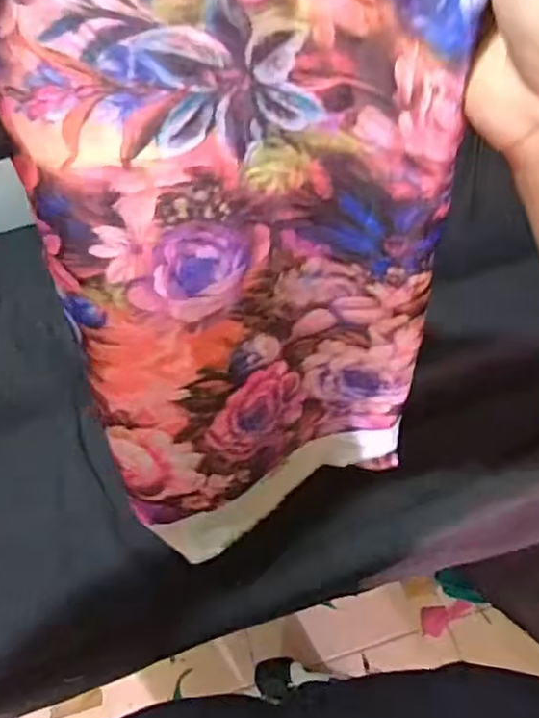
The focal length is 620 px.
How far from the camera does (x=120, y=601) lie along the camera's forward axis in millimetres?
499

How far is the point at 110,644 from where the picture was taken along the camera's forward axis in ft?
1.593

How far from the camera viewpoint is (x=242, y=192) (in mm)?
278

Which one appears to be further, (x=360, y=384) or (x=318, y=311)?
(x=360, y=384)

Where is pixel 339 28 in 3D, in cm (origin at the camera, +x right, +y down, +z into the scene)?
(2.5, -11.9, 21.6)

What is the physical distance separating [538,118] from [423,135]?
4.7cm

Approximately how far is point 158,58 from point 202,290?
113mm

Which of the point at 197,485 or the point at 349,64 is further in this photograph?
the point at 197,485

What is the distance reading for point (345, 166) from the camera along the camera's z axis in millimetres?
269

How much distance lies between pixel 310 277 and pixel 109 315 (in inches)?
4.35

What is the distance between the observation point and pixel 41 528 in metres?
0.522

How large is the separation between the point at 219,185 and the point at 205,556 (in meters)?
0.274

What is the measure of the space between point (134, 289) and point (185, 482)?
15.6 centimetres

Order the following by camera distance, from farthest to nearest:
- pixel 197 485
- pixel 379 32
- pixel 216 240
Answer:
1. pixel 197 485
2. pixel 216 240
3. pixel 379 32

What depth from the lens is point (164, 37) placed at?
0.706ft

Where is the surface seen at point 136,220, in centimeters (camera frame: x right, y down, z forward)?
(-5.8, -6.0, 26.6)

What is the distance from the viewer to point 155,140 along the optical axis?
243 millimetres

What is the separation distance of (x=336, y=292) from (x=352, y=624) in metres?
1.127

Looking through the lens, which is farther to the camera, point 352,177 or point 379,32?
point 352,177

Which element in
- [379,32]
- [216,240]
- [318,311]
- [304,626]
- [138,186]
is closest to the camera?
[379,32]

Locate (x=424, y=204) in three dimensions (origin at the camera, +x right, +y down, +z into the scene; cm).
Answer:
(7.0, -7.0, 27.5)

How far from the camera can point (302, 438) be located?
0.441m

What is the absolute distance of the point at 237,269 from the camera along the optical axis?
0.309 meters
